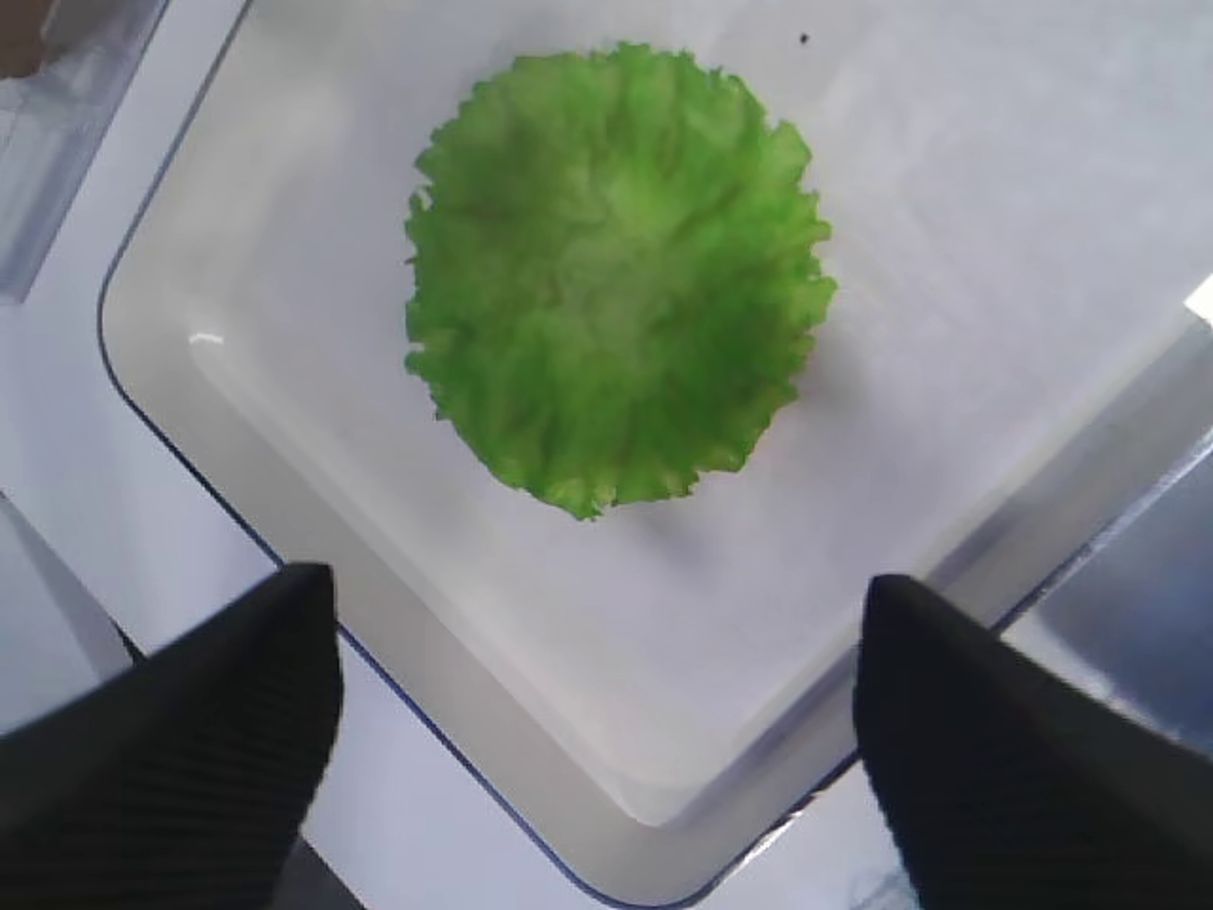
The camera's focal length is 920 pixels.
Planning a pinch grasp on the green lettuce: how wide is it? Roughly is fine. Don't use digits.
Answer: eleven centimetres
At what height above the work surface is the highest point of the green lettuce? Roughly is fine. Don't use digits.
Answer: three centimetres
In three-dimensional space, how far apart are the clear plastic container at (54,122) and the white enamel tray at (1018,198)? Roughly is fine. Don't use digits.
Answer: thirty-one centimetres
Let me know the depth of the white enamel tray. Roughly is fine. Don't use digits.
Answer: twenty-one centimetres
